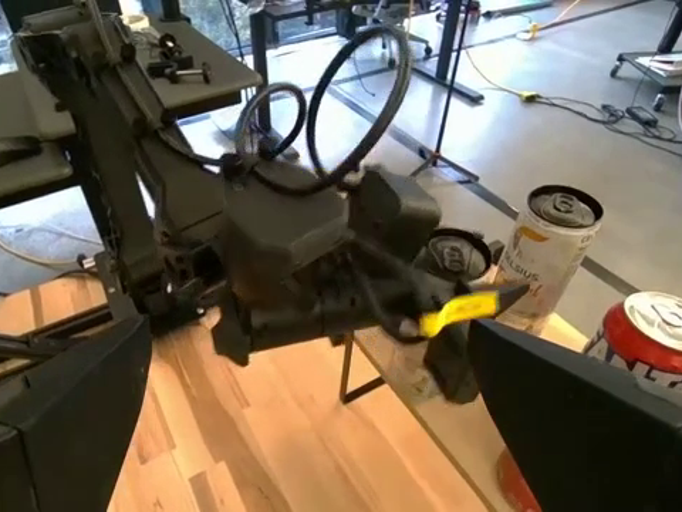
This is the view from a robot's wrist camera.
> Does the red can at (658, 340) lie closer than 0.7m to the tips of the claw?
yep
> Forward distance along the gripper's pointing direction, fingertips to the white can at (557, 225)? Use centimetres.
23.9cm
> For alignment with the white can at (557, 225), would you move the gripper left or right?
right
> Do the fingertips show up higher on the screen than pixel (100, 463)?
yep
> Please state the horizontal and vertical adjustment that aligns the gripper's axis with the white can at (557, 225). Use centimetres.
right by 20.3cm, then down by 4.5cm
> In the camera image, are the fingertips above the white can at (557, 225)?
nope
